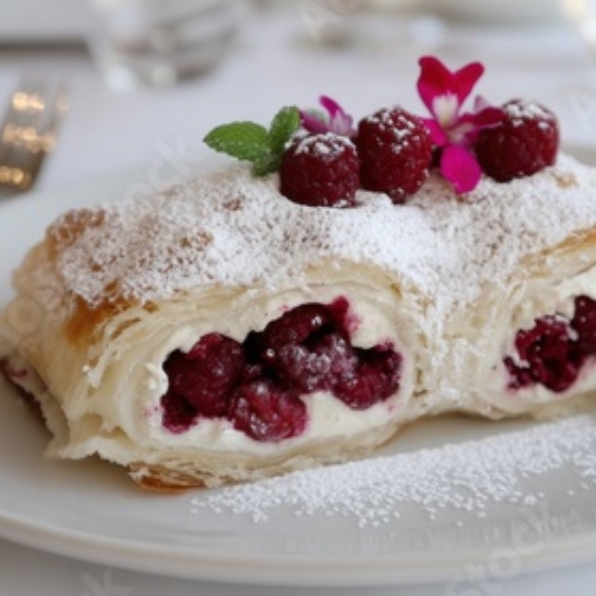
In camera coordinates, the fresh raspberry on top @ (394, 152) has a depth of 43.6cm.
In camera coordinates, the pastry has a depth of 42.4cm.
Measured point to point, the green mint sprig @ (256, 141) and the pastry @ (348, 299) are 4.6cm apart.
